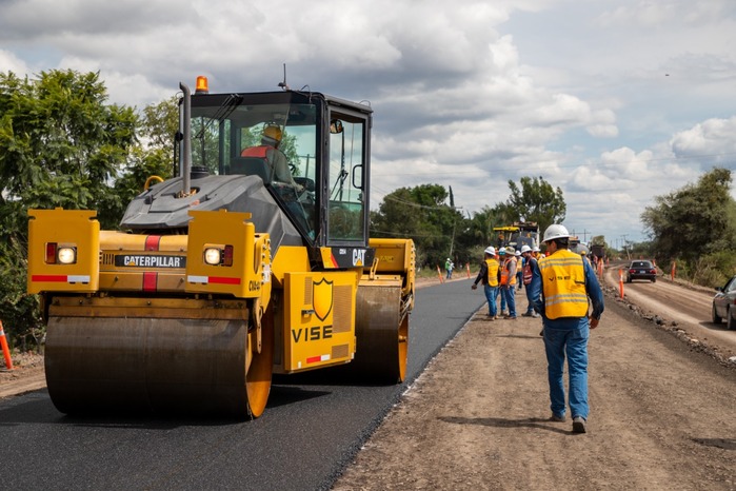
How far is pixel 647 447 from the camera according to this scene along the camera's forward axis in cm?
647

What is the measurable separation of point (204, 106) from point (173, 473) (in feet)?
14.2

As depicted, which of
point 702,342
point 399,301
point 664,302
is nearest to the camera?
point 399,301

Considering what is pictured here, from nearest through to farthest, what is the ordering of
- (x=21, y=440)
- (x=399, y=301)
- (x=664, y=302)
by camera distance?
(x=21, y=440) < (x=399, y=301) < (x=664, y=302)

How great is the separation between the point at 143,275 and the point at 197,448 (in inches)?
57.0

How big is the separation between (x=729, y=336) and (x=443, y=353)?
834 centimetres

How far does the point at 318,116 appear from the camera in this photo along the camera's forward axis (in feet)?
27.3

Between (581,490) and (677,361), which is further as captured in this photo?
(677,361)

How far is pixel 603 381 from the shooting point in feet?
33.1

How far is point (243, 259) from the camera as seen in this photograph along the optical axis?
6387 mm

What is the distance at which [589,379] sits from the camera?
10.3 meters

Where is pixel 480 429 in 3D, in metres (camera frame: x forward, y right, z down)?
(7.12, 0.94, 1.53)

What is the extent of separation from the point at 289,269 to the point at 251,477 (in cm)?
260

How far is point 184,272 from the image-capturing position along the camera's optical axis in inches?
261

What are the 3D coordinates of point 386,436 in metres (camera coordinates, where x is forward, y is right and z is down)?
(6.70, 0.15, 1.50)

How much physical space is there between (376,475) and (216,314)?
191cm

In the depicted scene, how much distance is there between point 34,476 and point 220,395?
1685 millimetres

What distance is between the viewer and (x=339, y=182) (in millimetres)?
8672

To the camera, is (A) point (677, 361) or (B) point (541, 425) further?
(A) point (677, 361)

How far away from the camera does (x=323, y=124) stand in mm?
8344

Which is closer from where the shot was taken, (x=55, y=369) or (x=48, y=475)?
(x=48, y=475)

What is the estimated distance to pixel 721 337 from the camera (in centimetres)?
1772

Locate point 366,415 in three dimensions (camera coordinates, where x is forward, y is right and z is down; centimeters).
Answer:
(759, -1, 151)
